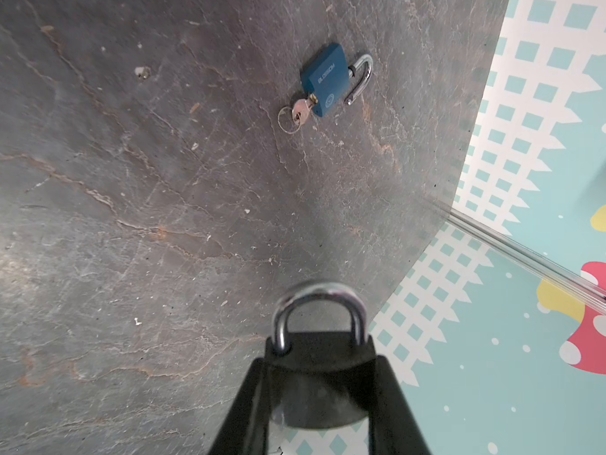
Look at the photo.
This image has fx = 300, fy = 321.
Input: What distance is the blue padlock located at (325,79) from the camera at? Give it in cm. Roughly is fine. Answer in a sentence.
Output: In this image, the depth of the blue padlock located at (325,79) is roughly 21 cm.
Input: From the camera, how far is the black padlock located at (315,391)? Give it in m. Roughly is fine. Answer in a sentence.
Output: From the viewpoint of this photo, the black padlock located at (315,391) is 0.09 m away.
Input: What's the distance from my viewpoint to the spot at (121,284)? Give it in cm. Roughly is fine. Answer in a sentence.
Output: From the lens, the spot at (121,284) is about 19 cm away.
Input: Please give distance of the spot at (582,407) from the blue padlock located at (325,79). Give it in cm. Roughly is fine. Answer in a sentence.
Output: The distance from the spot at (582,407) to the blue padlock located at (325,79) is 83 cm.
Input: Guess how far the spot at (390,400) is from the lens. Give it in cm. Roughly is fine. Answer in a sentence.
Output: The z-distance from the camera to the spot at (390,400) is 8 cm.
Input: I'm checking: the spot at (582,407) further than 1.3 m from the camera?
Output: No
